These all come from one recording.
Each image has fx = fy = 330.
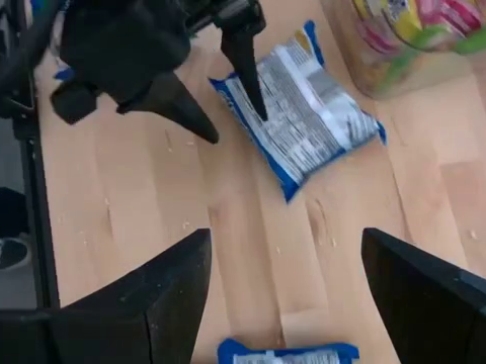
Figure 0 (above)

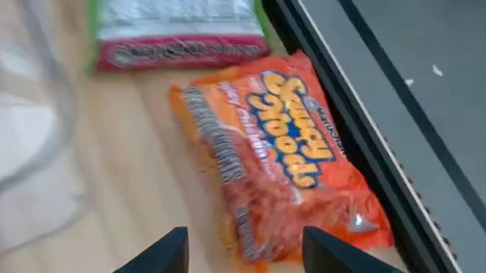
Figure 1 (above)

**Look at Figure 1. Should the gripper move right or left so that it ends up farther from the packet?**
right

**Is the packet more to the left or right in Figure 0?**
right

